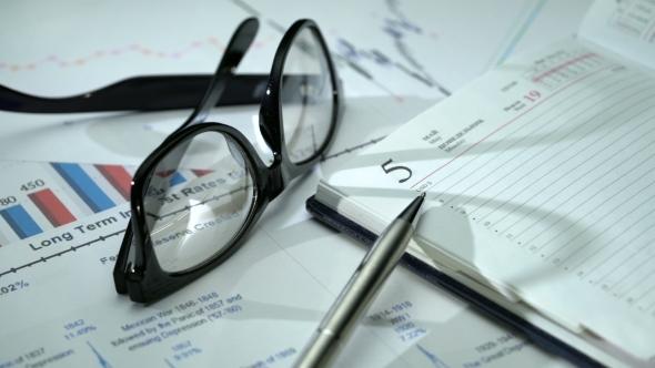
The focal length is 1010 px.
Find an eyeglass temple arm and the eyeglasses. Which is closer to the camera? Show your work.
Eyeglass temple arm: pixel (224, 70), depth: about 43.3 cm
Eyeglasses: pixel (227, 167), depth: about 37.4 cm
Compare the depths: 37.4 < 43.3
Closer to the camera: eyeglasses
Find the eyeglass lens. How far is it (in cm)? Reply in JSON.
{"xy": [198, 201], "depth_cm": 36.5}
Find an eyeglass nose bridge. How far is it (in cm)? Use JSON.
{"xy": [278, 180], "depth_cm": 37.7}
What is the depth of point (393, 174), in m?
0.37
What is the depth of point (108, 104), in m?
0.42
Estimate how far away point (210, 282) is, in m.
0.35
